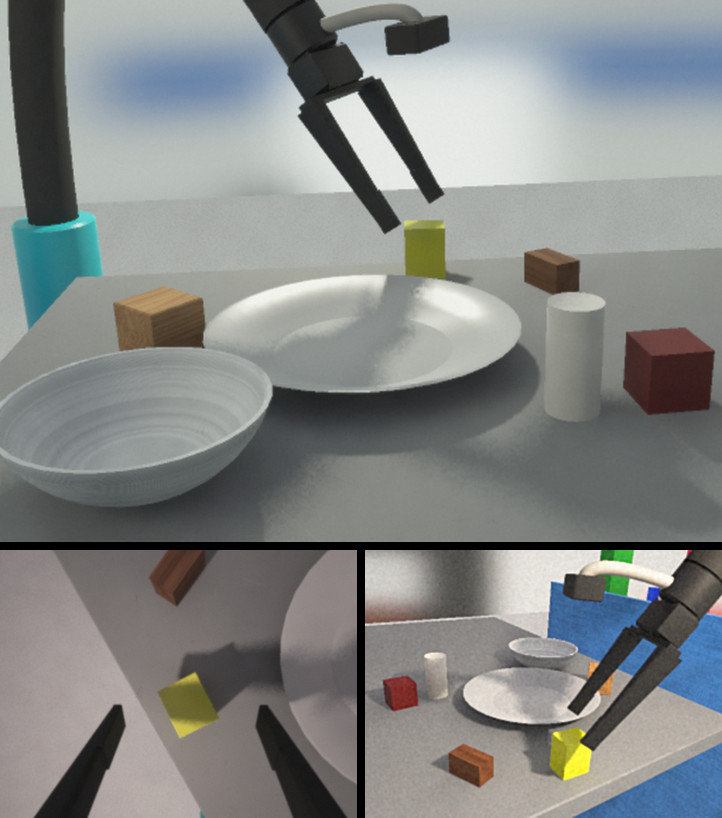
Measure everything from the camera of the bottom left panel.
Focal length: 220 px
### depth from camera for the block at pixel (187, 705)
6.0 inches

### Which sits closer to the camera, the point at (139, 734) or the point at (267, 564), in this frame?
The point at (267, 564)

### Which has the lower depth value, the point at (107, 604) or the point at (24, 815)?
The point at (107, 604)

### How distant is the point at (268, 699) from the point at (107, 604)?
6.8 inches

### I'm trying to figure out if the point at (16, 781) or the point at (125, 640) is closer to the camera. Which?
The point at (125, 640)

